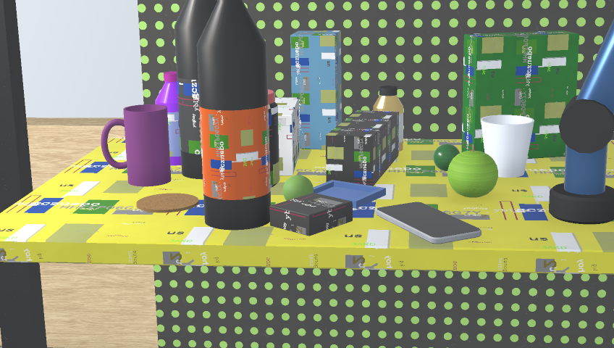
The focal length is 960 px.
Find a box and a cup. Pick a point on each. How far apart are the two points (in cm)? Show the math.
Box: at (519, 84), depth ≈ 154.1 cm
Cup: at (507, 142), depth ≈ 143.8 cm
Offset in the image plane ≈ 10.5 cm
Depth offset = 154.1 - 143.8 = 10.3 cm
Straight-line distance = √(offset in the image plane² + depth offset²) = √(10.5² + 10.3²) = 14.7 cm
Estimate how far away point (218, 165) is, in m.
1.209
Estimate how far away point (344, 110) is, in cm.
200.9
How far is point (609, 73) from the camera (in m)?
1.183
